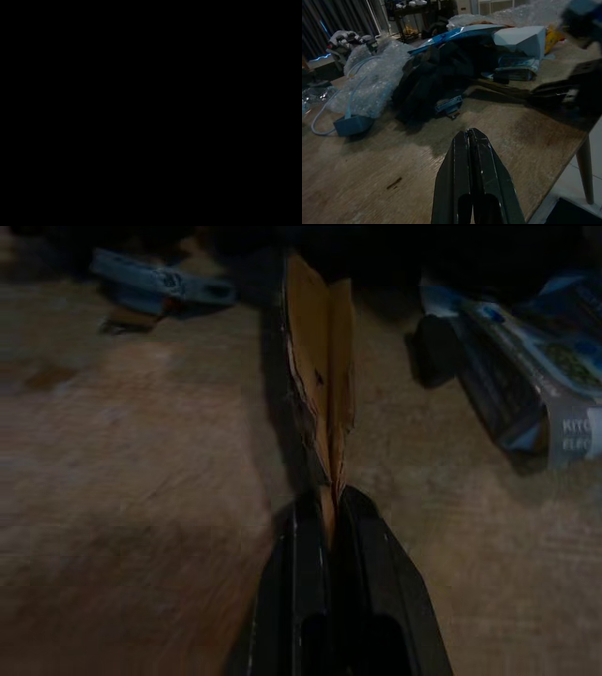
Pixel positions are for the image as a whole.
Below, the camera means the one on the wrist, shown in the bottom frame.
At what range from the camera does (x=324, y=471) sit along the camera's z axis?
9.6 cm

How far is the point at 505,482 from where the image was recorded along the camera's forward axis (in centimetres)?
13.2

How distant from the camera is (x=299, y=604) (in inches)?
2.68

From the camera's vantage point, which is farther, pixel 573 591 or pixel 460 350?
pixel 460 350

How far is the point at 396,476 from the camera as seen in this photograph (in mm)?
130

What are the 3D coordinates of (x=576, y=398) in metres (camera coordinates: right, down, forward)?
(0.094, -0.017, 0.130)

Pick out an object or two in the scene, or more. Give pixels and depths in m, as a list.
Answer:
- thin brown cardboard strip (320,385): 0.112 m

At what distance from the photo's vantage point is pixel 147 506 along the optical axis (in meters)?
0.11

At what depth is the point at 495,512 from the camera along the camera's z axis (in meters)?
0.12

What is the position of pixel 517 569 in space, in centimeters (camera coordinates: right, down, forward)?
(6.4, 3.6, 11.2)

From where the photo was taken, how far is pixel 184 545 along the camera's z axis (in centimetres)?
10.7

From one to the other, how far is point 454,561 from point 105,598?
0.10m

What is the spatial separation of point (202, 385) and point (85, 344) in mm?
54

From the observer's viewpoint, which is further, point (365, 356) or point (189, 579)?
point (365, 356)

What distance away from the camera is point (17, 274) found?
17.6 cm

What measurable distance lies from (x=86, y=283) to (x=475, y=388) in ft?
0.59

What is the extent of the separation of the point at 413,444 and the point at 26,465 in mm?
128

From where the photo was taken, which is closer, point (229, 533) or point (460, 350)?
point (229, 533)
